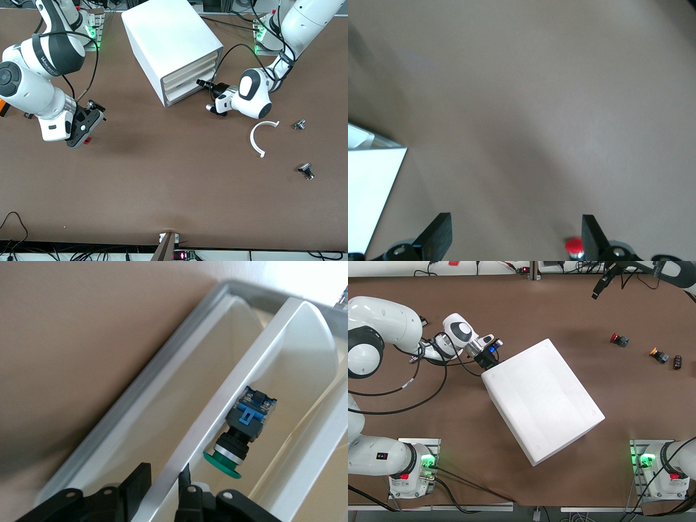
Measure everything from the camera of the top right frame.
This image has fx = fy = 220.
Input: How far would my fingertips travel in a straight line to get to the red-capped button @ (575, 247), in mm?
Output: 279mm.
